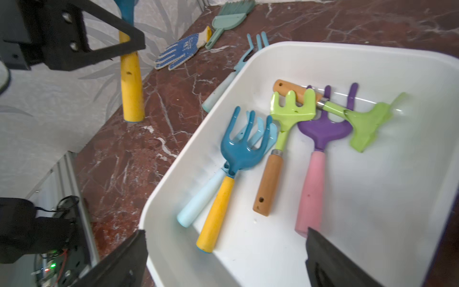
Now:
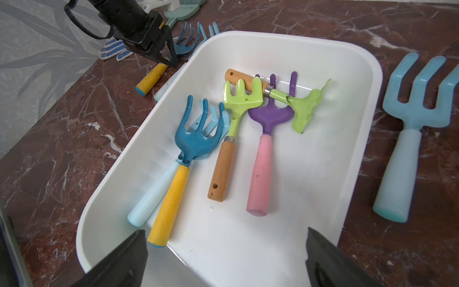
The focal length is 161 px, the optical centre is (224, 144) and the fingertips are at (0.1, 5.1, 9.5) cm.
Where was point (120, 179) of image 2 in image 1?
[173, 182]
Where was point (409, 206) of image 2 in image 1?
out of view
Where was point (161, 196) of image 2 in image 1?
[207, 202]
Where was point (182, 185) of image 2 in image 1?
[228, 196]
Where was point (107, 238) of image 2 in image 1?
[160, 234]
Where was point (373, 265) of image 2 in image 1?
out of view
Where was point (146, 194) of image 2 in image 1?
[194, 199]
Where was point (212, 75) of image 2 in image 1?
[259, 86]
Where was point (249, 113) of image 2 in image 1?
[298, 126]
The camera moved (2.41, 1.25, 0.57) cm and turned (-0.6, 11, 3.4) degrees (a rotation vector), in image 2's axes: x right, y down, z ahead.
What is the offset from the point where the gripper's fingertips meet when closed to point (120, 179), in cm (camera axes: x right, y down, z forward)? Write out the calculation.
Same point in image 1: (173, 182)
Lens distortion: small
Corrected for the turn = (173, 182) rotated by (0.6, -11, -3.4) degrees = (139, 187)
Disparity in x = 139 - 120 = 19 px
Pixels from centre = 139 - 224 = -85 px
Depth = (focal length × move right - pixels from centre × move ahead) / disparity = (161 × 2.41 - (-85) × 0.57) / 19 = (388.01 - (-48.45)) / 19 = 436.46 / 19 = 23.0 cm
Right of the camera ≈ -14.9 cm
Down from the camera ≈ 4.6 cm
Offset = (right, down, depth) - fingertips = (-14.9, 4.6, 23.0) - (0.1, 5.1, 9.5) = (-15.0, -0.5, 13.5) cm
Between the fingers? no
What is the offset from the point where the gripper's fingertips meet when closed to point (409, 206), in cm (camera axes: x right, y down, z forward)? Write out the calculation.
Same point in image 1: out of view, so can't triangulate
Estimated depth ≈ 16.3 cm
Right of the camera ≈ 18.8 cm
Down from the camera ≈ 5.8 cm
Offset = (right, down, depth) - fingertips = (18.8, 5.8, 16.3) - (0.1, 5.1, 9.5) = (18.7, 0.7, 6.8) cm
Between the fingers? no
